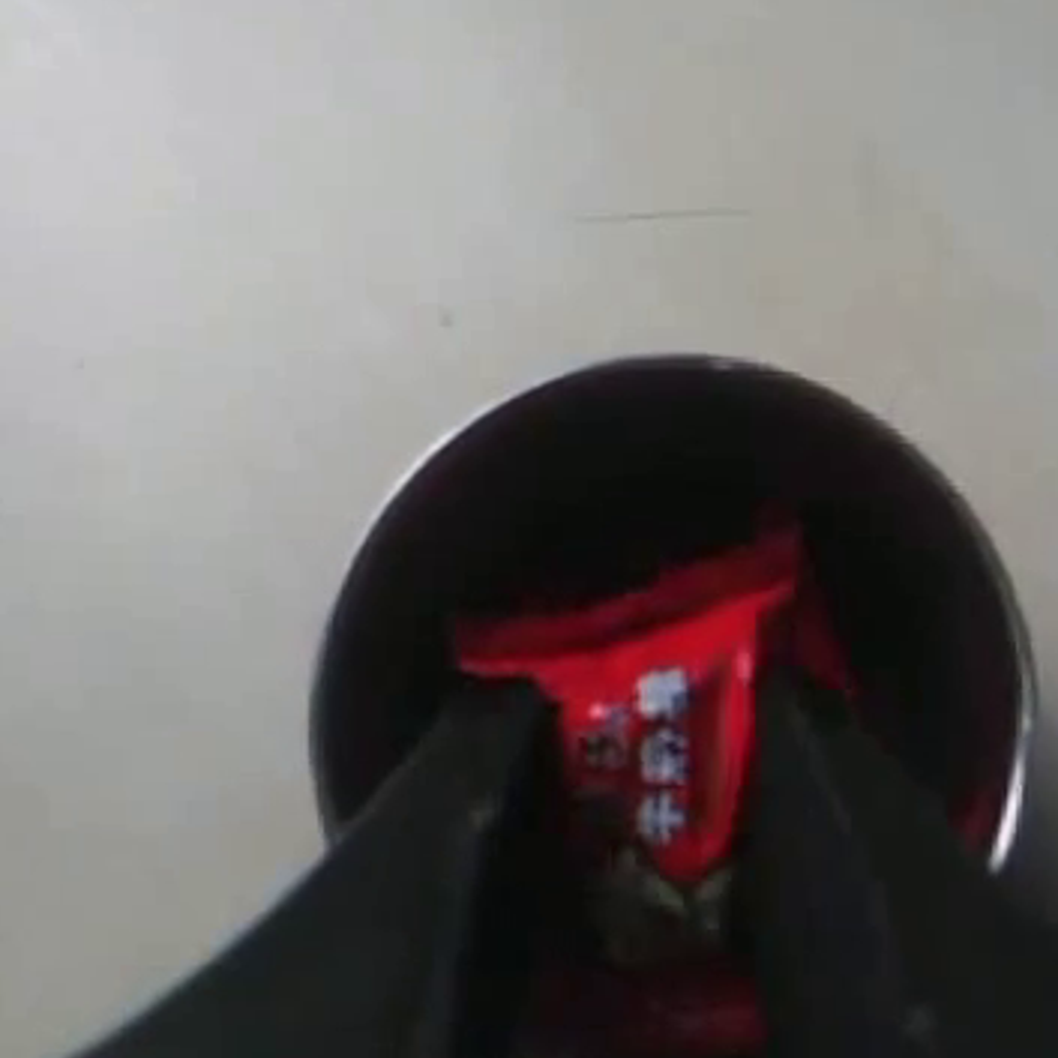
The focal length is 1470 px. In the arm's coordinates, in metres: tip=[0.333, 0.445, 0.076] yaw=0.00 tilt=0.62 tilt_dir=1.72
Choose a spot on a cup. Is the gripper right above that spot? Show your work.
Cup: pixel (376, 600)
Going straight down, the gripper lands at: (648, 779)
Offset right in the picture: about -0.029 m
Offset up in the picture: about 0.017 m
Picture right, in the arm's axes = (cos(yaw), sin(yaw)) = (cos(0.00), sin(0.00)) = (1.000, 0.000)
Picture up, in the arm's axes = (-sin(yaw), cos(yaw)) = (0.000, 1.000)
Move = offset right * picture right + offset up * picture up = -0.029 * (1.000, 0.000) + 0.017 * (0.000, 1.000) = (-0.029, 0.017) m
New position = tip + move = (0.333, 0.445) + (-0.029, 0.017) = (0.304, 0.462) m
Length of the move = sqrt((-0.029)^2 + 0.017^2) = 0.034 m
Lined up (within 0.02 m)? 0.034 >= 0.02, so no
